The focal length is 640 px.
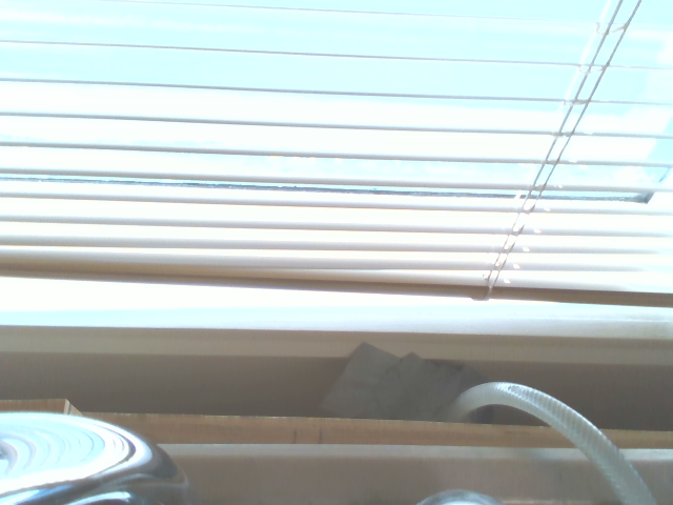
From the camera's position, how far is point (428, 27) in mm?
403

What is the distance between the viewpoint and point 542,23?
40.4 cm

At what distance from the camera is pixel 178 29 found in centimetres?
40.4

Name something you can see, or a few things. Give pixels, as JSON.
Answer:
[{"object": "clear hose", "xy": [568, 421]}]

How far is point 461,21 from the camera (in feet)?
1.315
